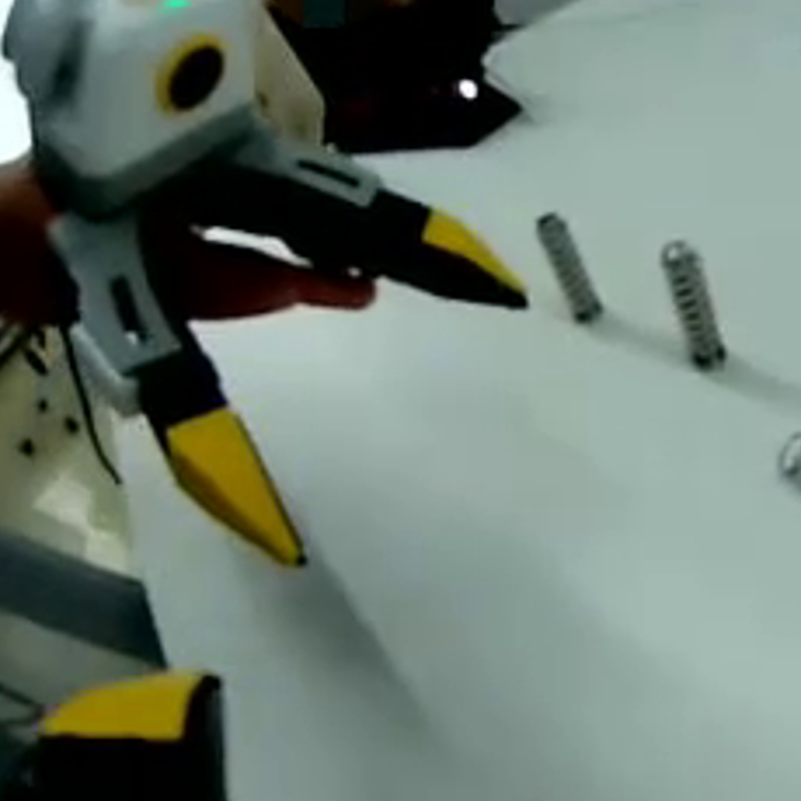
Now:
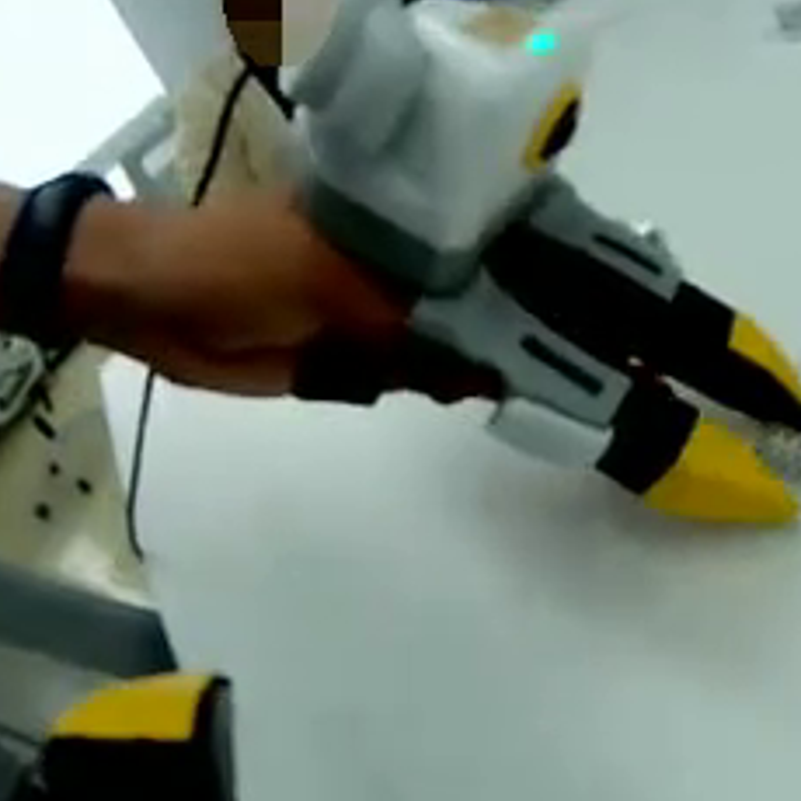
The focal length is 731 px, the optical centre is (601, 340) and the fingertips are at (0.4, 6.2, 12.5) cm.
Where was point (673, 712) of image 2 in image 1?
[678, 729]
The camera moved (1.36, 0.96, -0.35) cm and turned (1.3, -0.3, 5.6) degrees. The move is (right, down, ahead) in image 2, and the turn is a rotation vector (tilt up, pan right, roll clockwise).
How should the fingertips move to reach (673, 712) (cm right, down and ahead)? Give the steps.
Same point in image 1: (678, 729)
Lens distortion: too large to triangulate
Estimated depth ≈ 19.1 cm
Right of the camera ≈ 2.1 cm
Down from the camera ≈ 10.7 cm
From the fingertips = (right, down, depth) - fingertips = (2.1, 10.7, 19.1) - (0.4, 6.2, 12.5) = (1.7, 4.5, 6.6) cm
Between the fingers? no
